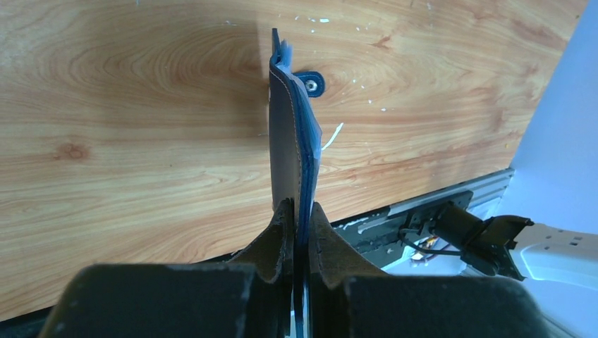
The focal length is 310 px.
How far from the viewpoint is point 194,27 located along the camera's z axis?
0.620ft

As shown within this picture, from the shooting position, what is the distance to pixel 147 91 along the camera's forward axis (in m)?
0.189

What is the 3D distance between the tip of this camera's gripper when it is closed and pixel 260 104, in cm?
12.0

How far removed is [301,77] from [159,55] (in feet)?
0.346

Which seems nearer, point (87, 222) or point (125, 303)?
point (125, 303)

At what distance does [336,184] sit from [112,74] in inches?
9.14

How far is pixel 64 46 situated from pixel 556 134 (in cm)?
80.0

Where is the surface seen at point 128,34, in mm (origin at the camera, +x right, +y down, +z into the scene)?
(-100, -78, 171)

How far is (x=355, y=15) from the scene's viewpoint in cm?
25.6

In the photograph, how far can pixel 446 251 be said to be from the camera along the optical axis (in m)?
0.532

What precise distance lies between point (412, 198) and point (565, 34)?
41.2 centimetres

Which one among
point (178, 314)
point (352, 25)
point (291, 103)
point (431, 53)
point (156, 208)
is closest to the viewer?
point (178, 314)

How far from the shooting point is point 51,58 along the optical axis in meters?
0.157

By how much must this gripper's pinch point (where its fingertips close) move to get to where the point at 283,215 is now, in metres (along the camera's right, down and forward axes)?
(-0.007, -0.001, -0.030)

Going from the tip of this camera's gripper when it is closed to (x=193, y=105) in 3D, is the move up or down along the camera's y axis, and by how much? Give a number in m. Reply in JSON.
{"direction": "up", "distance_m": 0.064}

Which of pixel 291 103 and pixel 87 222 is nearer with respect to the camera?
pixel 291 103

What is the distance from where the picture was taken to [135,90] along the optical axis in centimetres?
18.5

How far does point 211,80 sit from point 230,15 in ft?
0.144

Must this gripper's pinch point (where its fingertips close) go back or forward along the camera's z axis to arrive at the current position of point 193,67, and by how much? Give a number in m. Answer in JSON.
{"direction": "forward", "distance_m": 0.050}

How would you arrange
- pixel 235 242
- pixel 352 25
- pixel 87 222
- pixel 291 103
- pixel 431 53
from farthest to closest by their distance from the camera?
pixel 431 53
pixel 235 242
pixel 352 25
pixel 87 222
pixel 291 103

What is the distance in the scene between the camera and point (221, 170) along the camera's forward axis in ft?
0.806

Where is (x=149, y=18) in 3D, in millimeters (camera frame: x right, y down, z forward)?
(-89, -88, 174)

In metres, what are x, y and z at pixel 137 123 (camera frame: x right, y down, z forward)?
(-0.107, -0.031, 0.194)

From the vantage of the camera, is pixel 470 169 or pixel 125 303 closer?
pixel 125 303

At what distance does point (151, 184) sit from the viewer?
217mm

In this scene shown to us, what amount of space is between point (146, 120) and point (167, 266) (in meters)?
0.190

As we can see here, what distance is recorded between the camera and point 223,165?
24.5 cm
